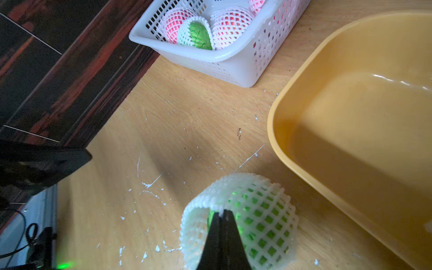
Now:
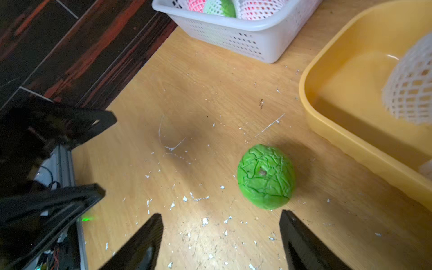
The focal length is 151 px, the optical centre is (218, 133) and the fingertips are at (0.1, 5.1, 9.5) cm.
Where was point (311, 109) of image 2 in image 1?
[279, 151]
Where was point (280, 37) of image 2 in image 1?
[251, 62]
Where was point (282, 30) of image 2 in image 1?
[252, 55]
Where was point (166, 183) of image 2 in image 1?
[140, 227]
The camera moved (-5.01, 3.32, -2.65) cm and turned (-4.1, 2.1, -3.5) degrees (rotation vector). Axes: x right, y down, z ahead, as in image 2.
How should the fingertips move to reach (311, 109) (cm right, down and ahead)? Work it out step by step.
Same point in image 1: (279, 151)
Lens distortion: small
Without the rotation = (279, 151) rotated by (4.1, -2.1, 3.5) degrees = (271, 143)
Disparity in x = 271 - 311 = -40 px
Pixels from centre = 271 - 218 = 53 px
Depth = (focal length × move right - pixels from centre × move ahead) / disparity = (151 × (-5.01) - 53 × (-2.65)) / (-40) = (-756.51 - (-140.45)) / (-40) = -616.06 / (-40) = 15.4 cm
Right of the camera ≈ 9.4 cm
Down from the camera ≈ -2.3 cm
From the fingertips = (right, down, depth) - fingertips = (9.4, -2.3, 15.4) - (0.1, 5.1, 9.5) = (9.3, -7.4, 5.9) cm
Would closing now pinch that exact spot? no
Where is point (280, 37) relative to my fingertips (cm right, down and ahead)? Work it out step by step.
Same point in image 1: (251, 62)
Lens distortion: small
Without the rotation = (251, 62) rotated by (4.1, -2.1, 3.5) degrees = (251, 51)
Disparity in x = 251 - 280 = -29 px
Pixels from centre = 251 - 218 = 33 px
Depth = (focal length × move right - pixels from centre × move ahead) / disparity = (151 × (-5.01) - 33 × (-2.65)) / (-29) = (-756.51 - (-87.45)) / (-29) = -669.06 / (-29) = 23.1 cm
Right of the camera ≈ 9.5 cm
Down from the camera ≈ -13.7 cm
From the fingertips = (right, down, depth) - fingertips = (9.5, -13.7, 23.1) - (0.1, 5.1, 9.5) = (9.4, -18.8, 13.6) cm
Would closing now pinch that exact spot? no
